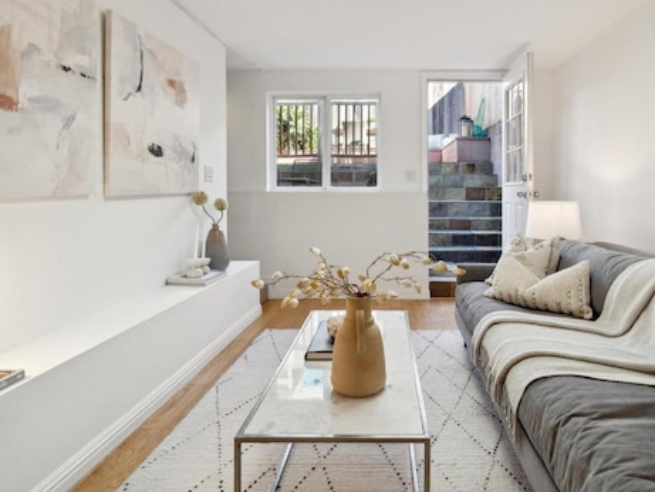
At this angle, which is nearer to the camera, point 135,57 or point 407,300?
point 135,57

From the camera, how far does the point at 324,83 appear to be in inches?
199

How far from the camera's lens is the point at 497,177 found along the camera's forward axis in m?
6.34

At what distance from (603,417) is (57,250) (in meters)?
2.27

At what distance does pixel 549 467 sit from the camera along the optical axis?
1340mm

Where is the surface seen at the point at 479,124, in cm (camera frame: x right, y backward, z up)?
(240, -729, 192)

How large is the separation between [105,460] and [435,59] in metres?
4.06

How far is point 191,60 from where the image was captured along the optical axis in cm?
348

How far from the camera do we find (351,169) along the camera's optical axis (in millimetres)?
5302

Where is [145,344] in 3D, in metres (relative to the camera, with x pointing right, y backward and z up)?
(-0.88, -2.45, -0.48)

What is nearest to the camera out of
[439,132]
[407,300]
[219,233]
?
[219,233]

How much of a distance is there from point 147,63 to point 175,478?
2.26 metres

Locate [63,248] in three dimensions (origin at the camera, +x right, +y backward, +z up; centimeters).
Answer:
(-119, -231, -1)

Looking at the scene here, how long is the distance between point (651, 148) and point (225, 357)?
10.2ft

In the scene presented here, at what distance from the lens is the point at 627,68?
3.12 metres

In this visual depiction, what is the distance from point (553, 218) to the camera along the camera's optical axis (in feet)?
10.5

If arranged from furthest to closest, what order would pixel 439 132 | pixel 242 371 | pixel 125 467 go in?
pixel 439 132
pixel 242 371
pixel 125 467

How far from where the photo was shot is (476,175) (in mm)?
6328

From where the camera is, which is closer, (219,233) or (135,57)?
(135,57)

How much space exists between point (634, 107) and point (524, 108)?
93 centimetres

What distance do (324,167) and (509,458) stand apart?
3855 millimetres

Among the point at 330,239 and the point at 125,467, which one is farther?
the point at 330,239

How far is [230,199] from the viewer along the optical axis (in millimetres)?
5304
